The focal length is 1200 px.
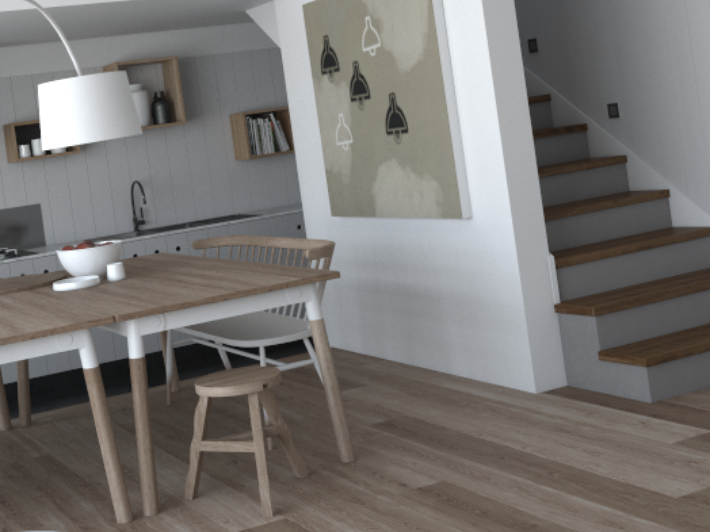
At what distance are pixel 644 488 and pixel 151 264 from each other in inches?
108

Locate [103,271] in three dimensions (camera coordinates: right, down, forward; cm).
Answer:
(-116, 3, 551)

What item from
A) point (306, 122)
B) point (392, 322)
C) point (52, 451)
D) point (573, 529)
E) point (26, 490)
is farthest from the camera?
point (306, 122)

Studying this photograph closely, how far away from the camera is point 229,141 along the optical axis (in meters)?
8.76

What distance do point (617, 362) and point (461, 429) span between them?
75cm

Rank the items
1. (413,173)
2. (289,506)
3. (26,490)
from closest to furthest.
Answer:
(289,506)
(26,490)
(413,173)

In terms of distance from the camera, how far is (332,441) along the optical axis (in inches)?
204

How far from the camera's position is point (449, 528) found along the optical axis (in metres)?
4.00

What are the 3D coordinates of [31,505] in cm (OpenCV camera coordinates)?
(-127, 94, 475)

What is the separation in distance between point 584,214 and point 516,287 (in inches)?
28.9

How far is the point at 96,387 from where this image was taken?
4.36 m

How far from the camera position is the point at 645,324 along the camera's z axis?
5.54 m

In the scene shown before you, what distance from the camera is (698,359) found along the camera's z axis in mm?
5327

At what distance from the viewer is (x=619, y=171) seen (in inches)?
257

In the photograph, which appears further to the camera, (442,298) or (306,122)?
(306,122)

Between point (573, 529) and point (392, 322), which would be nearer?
point (573, 529)

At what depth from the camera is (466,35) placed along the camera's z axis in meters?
5.52

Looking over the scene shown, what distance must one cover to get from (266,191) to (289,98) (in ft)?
5.95

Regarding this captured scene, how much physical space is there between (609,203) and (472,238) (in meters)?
0.80

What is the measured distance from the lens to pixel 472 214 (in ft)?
18.9

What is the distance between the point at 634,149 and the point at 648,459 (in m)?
2.43

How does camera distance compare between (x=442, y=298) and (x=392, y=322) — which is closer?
(x=442, y=298)

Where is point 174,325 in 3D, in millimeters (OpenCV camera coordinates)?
(-678, 225, 4510)
